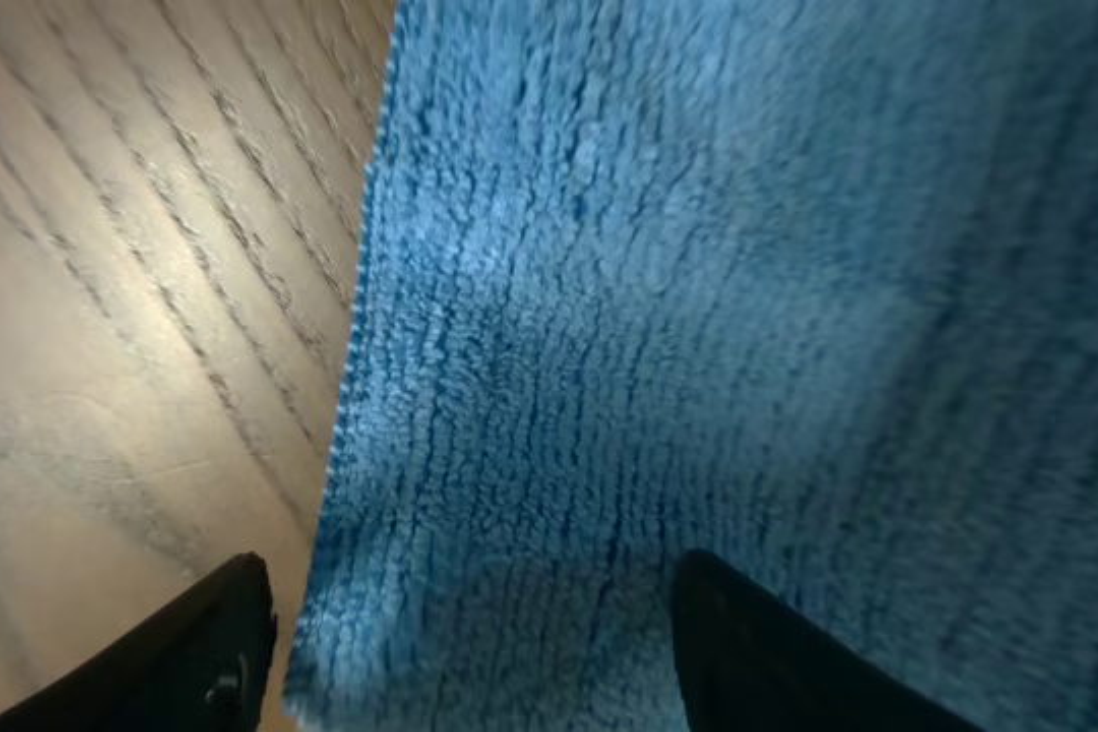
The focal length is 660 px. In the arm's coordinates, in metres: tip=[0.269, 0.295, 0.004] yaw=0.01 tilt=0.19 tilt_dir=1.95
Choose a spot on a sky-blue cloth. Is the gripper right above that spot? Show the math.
Sky-blue cloth: at (739, 328)
Spot straight below the gripper: (466, 573)
Gap right in the image ~ 0.037 m
Gap up in the image ~ 0.040 m
Image right, in the arm's axes = (cos(yaw), sin(yaw)) = (cos(0.01), sin(0.01)) = (1.000, 0.010)
Image up, in the arm's axes = (-sin(yaw), cos(yaw)) = (-0.010, 1.000)
Move = gap right * image right + gap up * image up = 0.037 * (1.000, 0.010) + 0.040 * (-0.010, 1.000) = (0.037, 0.040) m
Goal = tip + move = (0.269, 0.295) + (0.037, 0.040) = (0.306, 0.335) m
Distance to move = sqrt(0.037**2 + 0.040**2) = 0.054 m
Lined up (within 0.02 m)? 0.054 >= 0.02, so no
